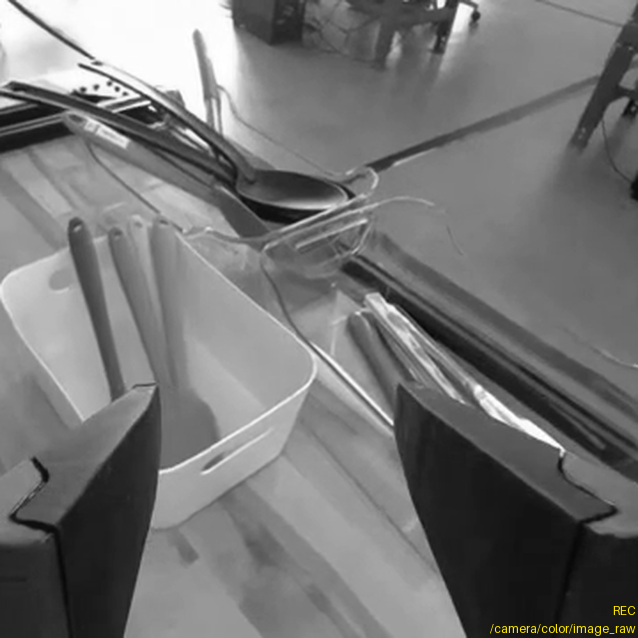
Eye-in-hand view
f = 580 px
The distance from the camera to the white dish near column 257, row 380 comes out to 42 cm.
